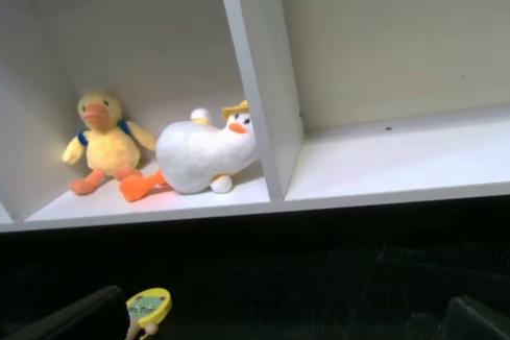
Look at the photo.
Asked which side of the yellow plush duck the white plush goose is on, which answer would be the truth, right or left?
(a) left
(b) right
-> b
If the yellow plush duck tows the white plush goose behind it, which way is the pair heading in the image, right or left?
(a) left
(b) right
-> a
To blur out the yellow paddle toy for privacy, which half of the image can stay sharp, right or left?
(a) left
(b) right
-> b
